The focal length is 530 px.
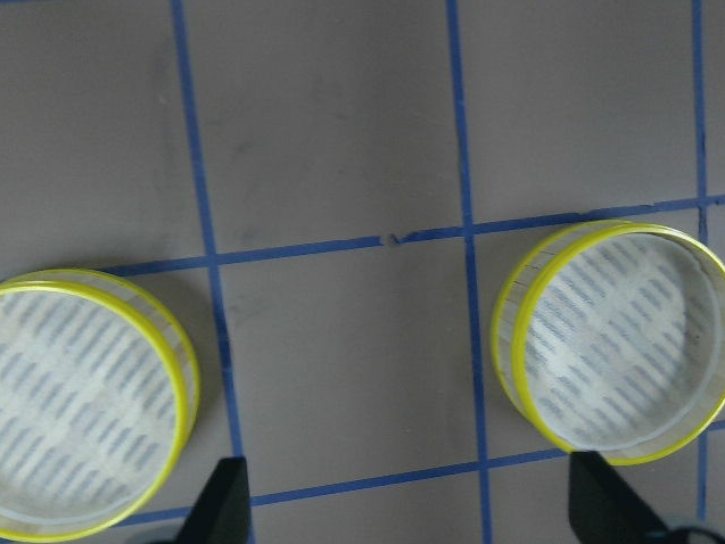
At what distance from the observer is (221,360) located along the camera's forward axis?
493 millimetres

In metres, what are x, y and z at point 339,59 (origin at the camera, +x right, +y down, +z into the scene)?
(-0.020, -0.188, 0.464)

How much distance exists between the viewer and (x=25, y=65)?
1.448 ft

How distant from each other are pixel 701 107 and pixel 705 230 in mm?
120

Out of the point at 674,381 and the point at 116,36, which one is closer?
the point at 116,36

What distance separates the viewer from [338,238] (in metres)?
0.487

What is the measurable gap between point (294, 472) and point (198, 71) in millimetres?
383

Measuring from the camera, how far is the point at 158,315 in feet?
1.487

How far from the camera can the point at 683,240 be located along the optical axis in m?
0.464

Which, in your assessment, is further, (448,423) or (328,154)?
(448,423)

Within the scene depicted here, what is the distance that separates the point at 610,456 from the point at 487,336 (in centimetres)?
16.0

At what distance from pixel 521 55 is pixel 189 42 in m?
0.295

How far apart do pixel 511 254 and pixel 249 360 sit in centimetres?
26.9

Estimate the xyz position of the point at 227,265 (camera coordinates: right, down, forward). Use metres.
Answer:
(-0.123, -0.006, 0.481)

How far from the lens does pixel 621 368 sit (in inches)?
20.07

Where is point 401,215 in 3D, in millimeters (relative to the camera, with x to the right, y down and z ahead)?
(36, -53, 490)

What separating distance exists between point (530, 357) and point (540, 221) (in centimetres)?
13.1

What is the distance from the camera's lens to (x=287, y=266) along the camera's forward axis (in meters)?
0.487

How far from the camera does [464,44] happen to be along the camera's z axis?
0.472 metres

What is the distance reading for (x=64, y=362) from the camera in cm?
45.1
